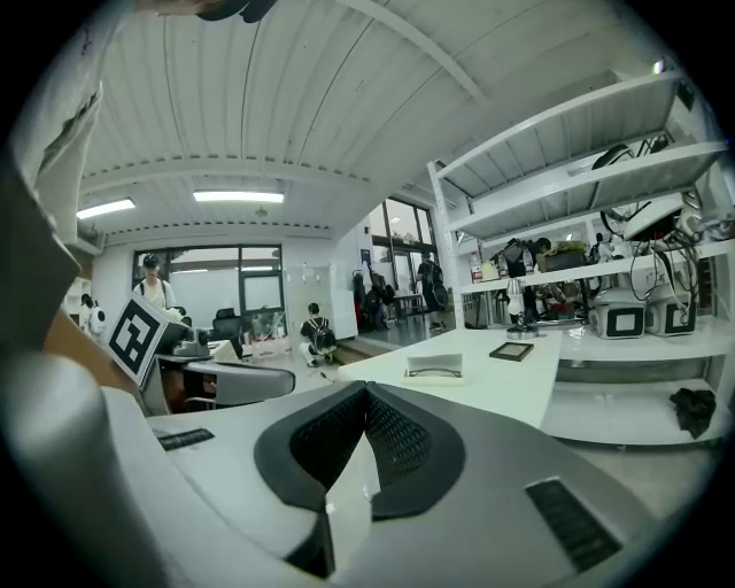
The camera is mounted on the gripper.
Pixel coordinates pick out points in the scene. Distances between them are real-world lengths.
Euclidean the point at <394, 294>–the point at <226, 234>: 4.13 m.
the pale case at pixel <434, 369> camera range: 0.44 m.
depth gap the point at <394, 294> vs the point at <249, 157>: 2.85 m.
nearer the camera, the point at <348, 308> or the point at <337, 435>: The point at <337, 435>.
